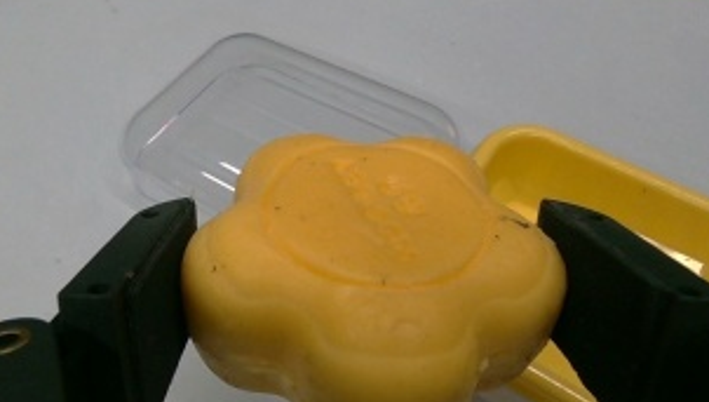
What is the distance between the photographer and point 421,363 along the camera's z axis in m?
0.065

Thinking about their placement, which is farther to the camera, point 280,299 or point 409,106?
point 409,106

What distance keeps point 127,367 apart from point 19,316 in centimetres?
15.4

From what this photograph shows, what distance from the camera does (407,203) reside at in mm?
80

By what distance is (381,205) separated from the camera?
0.079 m

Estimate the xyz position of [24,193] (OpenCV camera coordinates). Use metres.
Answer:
(-0.146, -0.003, 0.216)

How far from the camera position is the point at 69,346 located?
0.210ft

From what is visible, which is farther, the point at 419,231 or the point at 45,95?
the point at 45,95

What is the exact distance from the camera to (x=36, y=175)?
0.222 m

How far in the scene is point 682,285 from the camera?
71 mm

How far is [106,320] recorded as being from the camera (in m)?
0.063

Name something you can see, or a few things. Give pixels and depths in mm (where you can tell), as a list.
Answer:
- clear plastic lid (278, 128)
- flower-shaped orange soap bar (372, 285): 70 mm
- yellow soap dish (644, 224)

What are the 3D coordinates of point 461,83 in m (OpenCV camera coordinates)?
(0.053, -0.058, 0.259)

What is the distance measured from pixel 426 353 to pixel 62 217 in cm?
19.7

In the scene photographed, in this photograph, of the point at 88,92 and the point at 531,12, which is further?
the point at 531,12

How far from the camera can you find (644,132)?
0.243m

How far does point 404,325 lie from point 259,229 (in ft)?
0.084

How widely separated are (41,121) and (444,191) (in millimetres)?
234
